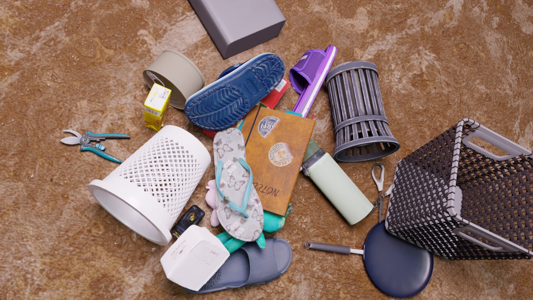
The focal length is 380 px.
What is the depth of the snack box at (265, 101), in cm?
96.7
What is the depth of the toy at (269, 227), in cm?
85.7
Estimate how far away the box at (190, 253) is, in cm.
80.3
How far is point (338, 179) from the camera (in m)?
0.920
